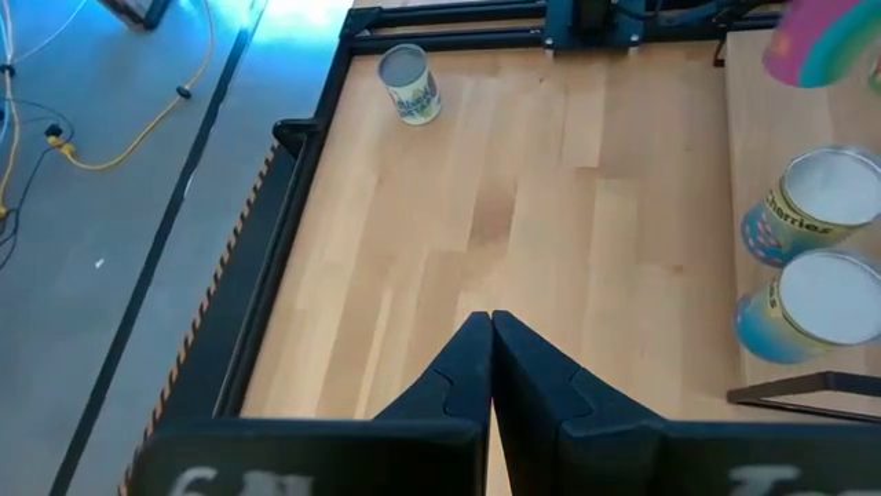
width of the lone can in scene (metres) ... 0.059
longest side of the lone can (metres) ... 0.105
